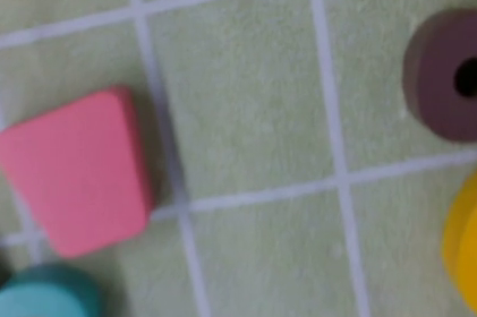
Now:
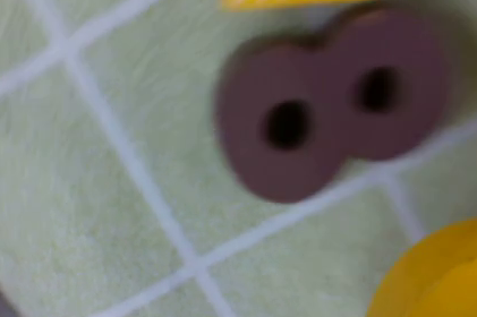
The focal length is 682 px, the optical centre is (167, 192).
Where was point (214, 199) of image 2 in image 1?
[379, 128]
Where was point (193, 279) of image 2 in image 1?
[336, 189]
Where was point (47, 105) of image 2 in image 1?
[280, 9]
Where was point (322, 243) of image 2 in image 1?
[450, 193]
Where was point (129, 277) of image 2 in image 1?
[284, 172]
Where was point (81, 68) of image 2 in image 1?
out of view
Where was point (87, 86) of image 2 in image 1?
[318, 4]
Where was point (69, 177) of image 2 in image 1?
[272, 73]
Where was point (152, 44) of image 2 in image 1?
out of view
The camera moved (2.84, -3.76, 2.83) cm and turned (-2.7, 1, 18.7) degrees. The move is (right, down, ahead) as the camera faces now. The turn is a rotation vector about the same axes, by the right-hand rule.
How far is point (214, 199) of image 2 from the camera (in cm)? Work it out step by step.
In image 1: (379, 128)
Lens distortion: small
Without the rotation = (379, 128) rotated by (2.7, -1, -18.7) degrees = (331, 33)
Parallax in y = 33 − 199 = -166 px
Pixels from centre = 33 − 192 = -159 px
Depth = (focal length × move down − pixels from centre × move ahead) / parallax = (682 × (-3.76) − (-159) × 2.83) / (-166) = (-2564.32 − (-449.97)) / (-166) = -2114.35 / (-166) = 12.7 cm
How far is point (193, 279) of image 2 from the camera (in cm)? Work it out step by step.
In image 1: (336, 189)
Lens distortion: small
Without the rotation = (336, 189) rotated by (2.7, -1, -18.7) degrees = (309, 105)
Parallax in y = 105 − 279 = -174 px
Pixels from centre = 105 − 192 = -87 px
Depth = (focal length × move down − pixels from centre × move ahead) / parallax = (682 × (-3.76) − (-87) × 2.83) / (-174) = (-2564.32 − (-246.21)) / (-174) = -2318.11 / (-174) = 13.3 cm
